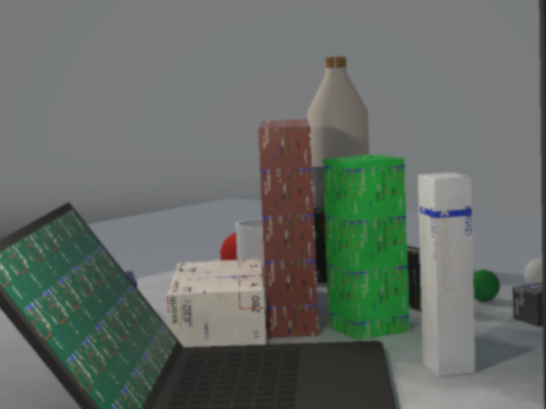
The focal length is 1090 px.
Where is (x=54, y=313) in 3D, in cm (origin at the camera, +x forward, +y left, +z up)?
(89.8, 17.9, -8.9)

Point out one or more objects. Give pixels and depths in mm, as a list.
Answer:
- ball (485, 285): 1332 mm
- box (288, 228): 1206 mm
- laptop (175, 382): 1028 mm

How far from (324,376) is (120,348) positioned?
19.3 cm

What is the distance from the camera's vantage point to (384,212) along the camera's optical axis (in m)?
1.19

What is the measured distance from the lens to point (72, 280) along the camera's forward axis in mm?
987

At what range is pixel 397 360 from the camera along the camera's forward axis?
3.636 feet

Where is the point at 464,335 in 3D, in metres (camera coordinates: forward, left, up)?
(1.044, -0.184, -0.126)

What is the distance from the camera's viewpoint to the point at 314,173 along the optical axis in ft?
5.16

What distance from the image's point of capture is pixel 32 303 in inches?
34.29

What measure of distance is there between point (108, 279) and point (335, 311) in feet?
0.94

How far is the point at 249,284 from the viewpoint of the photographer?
1211 mm

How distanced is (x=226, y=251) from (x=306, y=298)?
35.0 centimetres

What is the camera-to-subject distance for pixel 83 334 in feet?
3.02

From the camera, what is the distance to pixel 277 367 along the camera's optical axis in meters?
1.06
